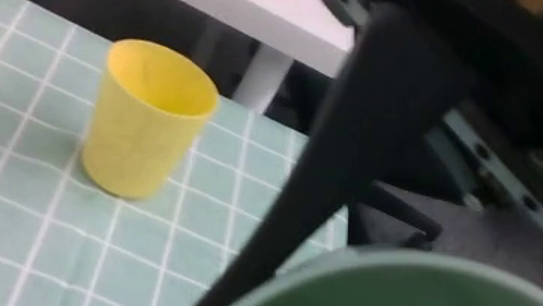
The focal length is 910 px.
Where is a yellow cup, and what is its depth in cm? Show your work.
Location: (134, 108)
Edges: (131, 197), (170, 50)
Size in pixels = sqrt((170 - 131)^2 + (197 - 50)^2) = 152 px
Actual size ≈ 10.1 cm
Depth = focal length * actual size / size in pixels = 910 * 10.1 / 152 = 60.5 cm
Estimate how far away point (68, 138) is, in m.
0.63
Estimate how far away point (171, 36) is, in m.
2.19
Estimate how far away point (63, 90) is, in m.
0.67
